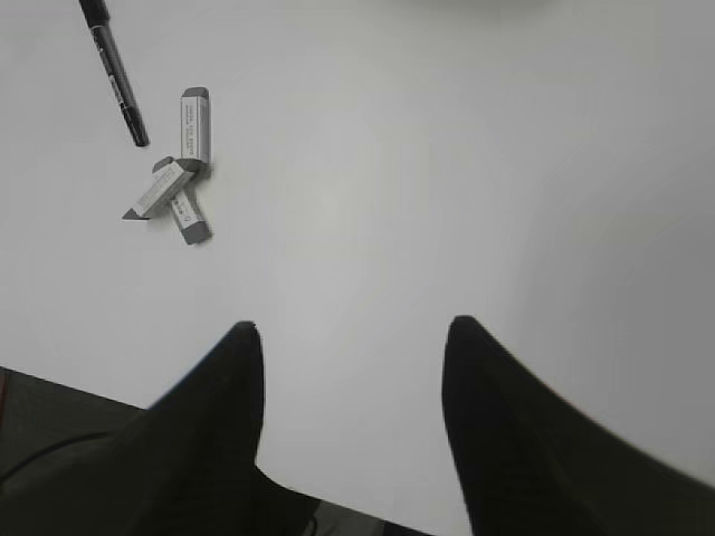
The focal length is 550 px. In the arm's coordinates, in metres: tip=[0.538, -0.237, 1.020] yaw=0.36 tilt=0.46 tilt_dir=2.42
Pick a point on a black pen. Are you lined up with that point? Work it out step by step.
Black pen: at (130, 112)
Going straight down, the gripper lands at: (430, 278)
Gap right in the picture ≈ -0.208 m
Gap up in the picture ≈ 0.114 m
Picture right, in the arm's axes = (cos(yaw), sin(yaw)) = (cos(0.36), sin(0.36)) = (0.936, 0.352)
Picture up, in the arm's axes = (-sin(yaw), cos(yaw)) = (-0.352, 0.936)
Move = gap right × picture right + gap up × picture up = -0.208 × (0.936, 0.352) + 0.114 × (-0.352, 0.936) = (-0.235, 0.033) m
New position = tip + move = (0.538, -0.237) + (-0.235, 0.033) = (0.303, -0.204) m
Distance to move = √((-0.235)² + 0.033²) = 0.237 m
Lined up (within 0.02 m)? 0.237 ≥ 0.02, so no
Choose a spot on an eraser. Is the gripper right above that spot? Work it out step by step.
Eraser: at (172, 173)
Going straight down, the gripper lands at: (430, 278)
Gap right in the picture ≈ -0.167 m
Gap up in the picture ≈ 0.068 m
Picture right, in the arm's axes = (cos(yaw), sin(yaw)) = (cos(0.36), sin(0.36)) = (0.936, 0.352)
Picture up, in the arm's axes = (-sin(yaw), cos(yaw)) = (-0.352, 0.936)
Move = gap right × picture right + gap up × picture up = -0.167 × (0.936, 0.352) + 0.068 × (-0.352, 0.936) = (-0.180, 0.005) m
New position = tip + move = (0.538, -0.237) + (-0.180, 0.005) = (0.358, -0.232) m
Distance to move = √((-0.180)² + 0.005²) = 0.180 m
Lined up (within 0.02 m)? 0.180 ≥ 0.02, so no
